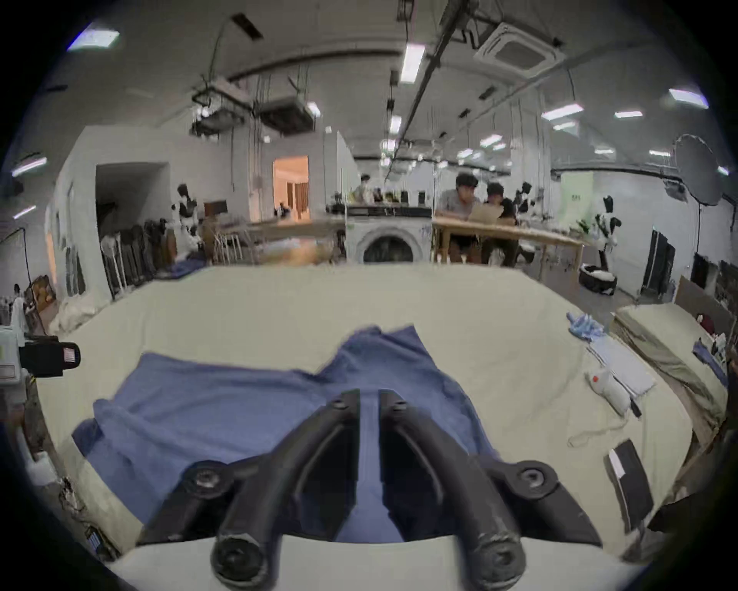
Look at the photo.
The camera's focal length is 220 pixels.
As for the point at (x=243, y=204) and the point at (x=205, y=184), the farther away is the point at (x=243, y=204).
The point at (x=230, y=457) has a depth from the camera of 18cm.
As far as I can tell, the point at (x=493, y=358) is 37cm from the camera.
